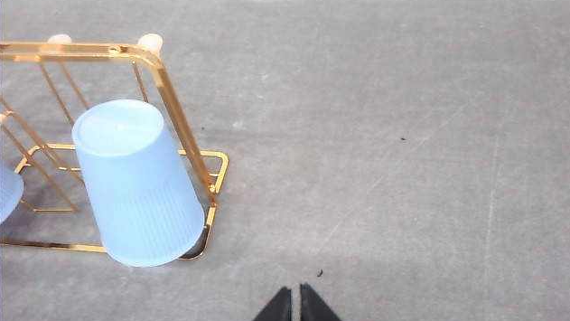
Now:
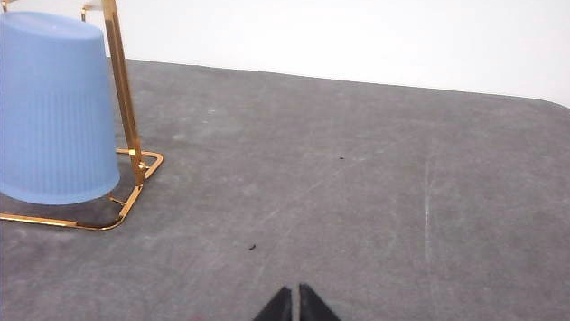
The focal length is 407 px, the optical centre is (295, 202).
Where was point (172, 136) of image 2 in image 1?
[232, 124]
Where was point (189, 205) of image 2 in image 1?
[259, 223]
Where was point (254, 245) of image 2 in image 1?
[321, 270]
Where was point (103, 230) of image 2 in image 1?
[192, 259]
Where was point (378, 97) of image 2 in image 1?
[448, 23]
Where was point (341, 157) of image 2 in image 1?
[402, 138]
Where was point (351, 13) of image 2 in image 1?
out of view
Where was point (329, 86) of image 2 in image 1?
[390, 11]
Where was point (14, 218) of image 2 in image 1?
hidden
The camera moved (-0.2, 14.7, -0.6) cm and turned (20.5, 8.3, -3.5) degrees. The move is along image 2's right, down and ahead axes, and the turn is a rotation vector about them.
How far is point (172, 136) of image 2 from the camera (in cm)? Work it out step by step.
In image 1: (232, 124)
Lens distortion: small
With the camera's turn undone = (232, 124) rotated by (-20.5, -8.3, 3.5) degrees = (170, 266)
Parallax in y = 266 − 136 = 130 px
Pixels from centre = 266 − 202 = 64 px
Depth = (focal length × move down − pixels from centre × move ahead) ÷ parallax = (407 × 14.7 − 64 × (-0.6)) ÷ 130 = (5982.9 − (-38.4)) ÷ 130 = 6021.3 ÷ 130 = 46.3 cm
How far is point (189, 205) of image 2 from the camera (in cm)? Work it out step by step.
In image 1: (259, 223)
Lens distortion: small
With the camera's turn undone = (259, 223) rotated by (-20.5, -8.3, 3.5) degrees = (186, 377)
Parallax in y = 377 − 205 = 172 px
Pixels from centre = 377 − 202 = 175 px
Depth = (focal length × move down − pixels from centre × move ahead) ÷ parallax = (407 × 14.7 − 175 × (-0.6)) ÷ 172 = (5982.9 − (-105)) ÷ 172 = 6087.9 ÷ 172 = 35.4 cm
